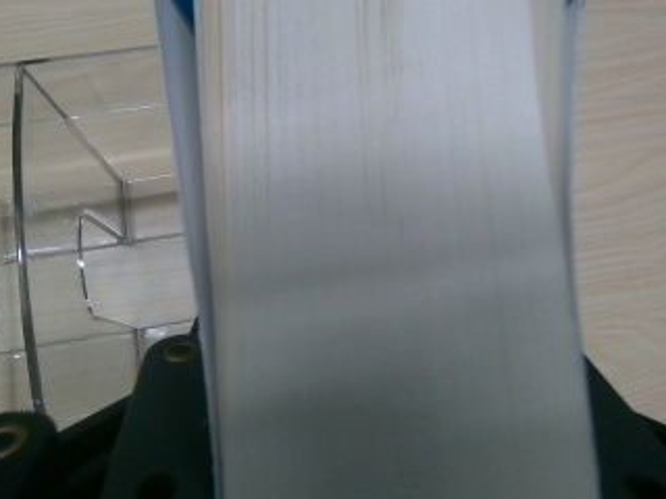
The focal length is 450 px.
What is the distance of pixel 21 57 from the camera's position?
29.8 centimetres

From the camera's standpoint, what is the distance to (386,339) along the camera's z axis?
2.38 inches

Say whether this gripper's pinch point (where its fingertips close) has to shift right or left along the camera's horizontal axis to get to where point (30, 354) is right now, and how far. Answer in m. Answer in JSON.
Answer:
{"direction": "left", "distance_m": 0.100}

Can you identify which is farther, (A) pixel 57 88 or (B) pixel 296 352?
(A) pixel 57 88

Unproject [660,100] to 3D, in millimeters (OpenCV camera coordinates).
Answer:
(242, -111, 354)

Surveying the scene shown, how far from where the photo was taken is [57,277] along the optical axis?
169 millimetres

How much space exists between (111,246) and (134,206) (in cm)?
2.9

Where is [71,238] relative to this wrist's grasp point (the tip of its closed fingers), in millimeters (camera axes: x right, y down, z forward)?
(-116, -13, 77)

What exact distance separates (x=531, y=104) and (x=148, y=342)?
257 mm

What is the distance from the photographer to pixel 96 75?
0.596 ft

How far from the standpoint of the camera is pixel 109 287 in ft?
0.89

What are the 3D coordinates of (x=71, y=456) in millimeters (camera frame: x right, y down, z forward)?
(-42, 34, 69)

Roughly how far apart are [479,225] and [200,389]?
0.05 meters

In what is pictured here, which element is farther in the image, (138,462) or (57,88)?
(57,88)

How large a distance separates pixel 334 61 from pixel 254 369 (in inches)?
1.72

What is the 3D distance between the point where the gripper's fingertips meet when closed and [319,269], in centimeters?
5.3

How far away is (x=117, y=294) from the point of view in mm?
270

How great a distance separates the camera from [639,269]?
1.053 feet

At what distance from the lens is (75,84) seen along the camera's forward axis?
18.4cm

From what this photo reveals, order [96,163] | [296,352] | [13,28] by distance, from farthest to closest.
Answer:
[13,28] → [96,163] → [296,352]

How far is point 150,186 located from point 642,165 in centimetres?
34.4

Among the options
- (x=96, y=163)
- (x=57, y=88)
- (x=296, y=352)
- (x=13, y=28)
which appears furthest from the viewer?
(x=13, y=28)

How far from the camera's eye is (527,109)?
0.06 m

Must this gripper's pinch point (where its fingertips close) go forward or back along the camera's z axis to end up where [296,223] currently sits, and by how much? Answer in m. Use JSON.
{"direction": "back", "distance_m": 0.053}

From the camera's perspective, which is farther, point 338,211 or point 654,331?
point 654,331

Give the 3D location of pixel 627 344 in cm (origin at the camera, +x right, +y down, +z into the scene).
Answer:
(19.0, 6.2, 30.8)
